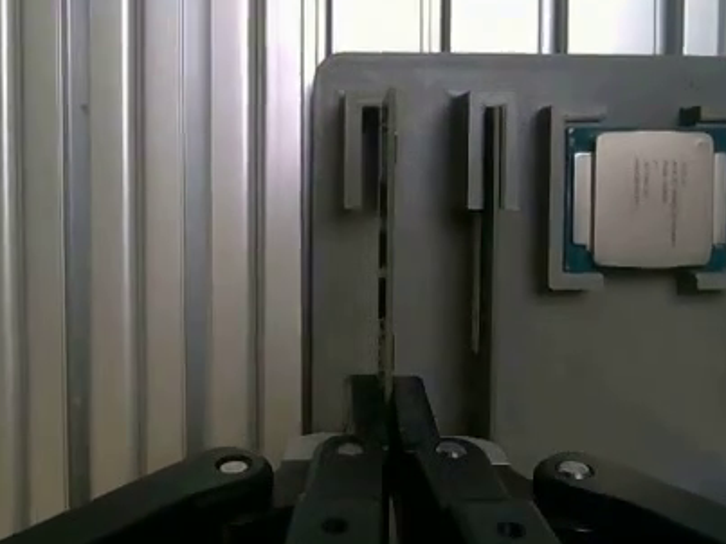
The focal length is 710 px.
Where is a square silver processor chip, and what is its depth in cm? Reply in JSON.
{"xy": [651, 173], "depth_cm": 21.6}
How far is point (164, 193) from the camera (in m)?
0.235
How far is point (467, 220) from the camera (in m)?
0.230
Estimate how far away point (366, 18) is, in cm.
23.5
